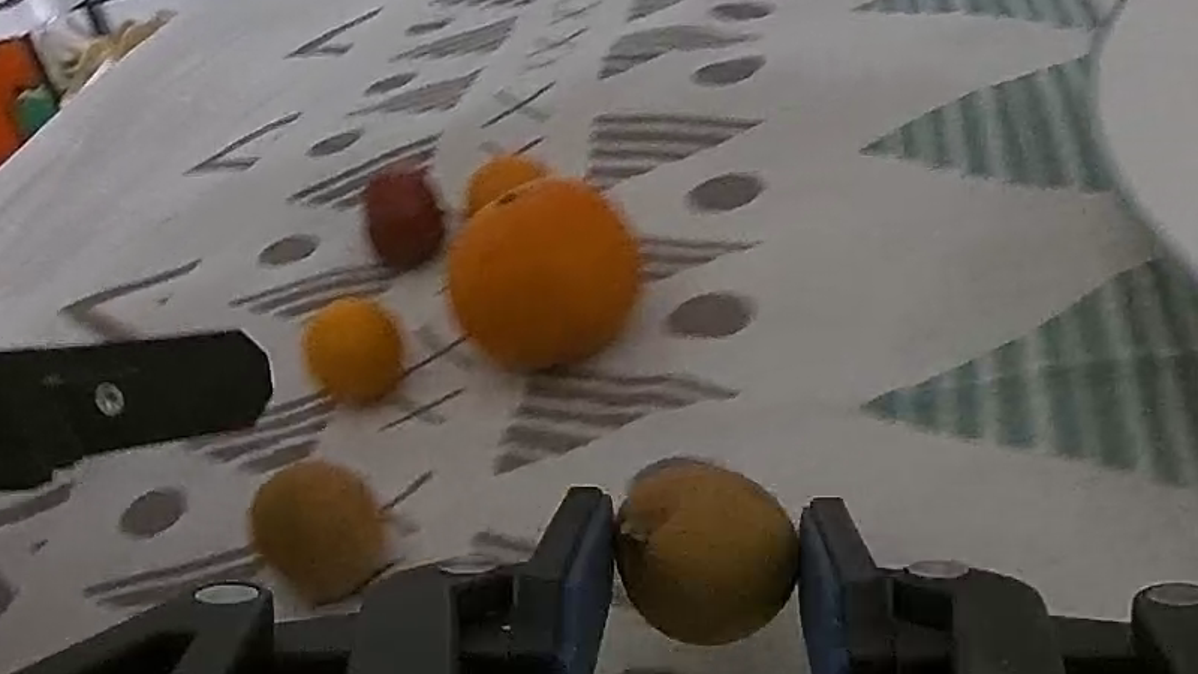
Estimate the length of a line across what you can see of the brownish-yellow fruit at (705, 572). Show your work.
True size ~ 2.2 cm
Edge pixels: (699, 645), (715, 463)
Apparent size = sqrt((715 - 699)**2 + (645 - 463)**2) = 183 px
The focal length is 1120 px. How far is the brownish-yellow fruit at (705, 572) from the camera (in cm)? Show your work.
Distance = focal length * true size / apparent size = 1120 * 2.2 / 183 = 13.5 cm
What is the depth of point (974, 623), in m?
0.087
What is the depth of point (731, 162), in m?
0.285
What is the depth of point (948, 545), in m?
0.180
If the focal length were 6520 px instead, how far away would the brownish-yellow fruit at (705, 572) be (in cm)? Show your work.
Distance = focal length * true size / apparent size = 6520 * 2.2 / 183 = 78.4 cm
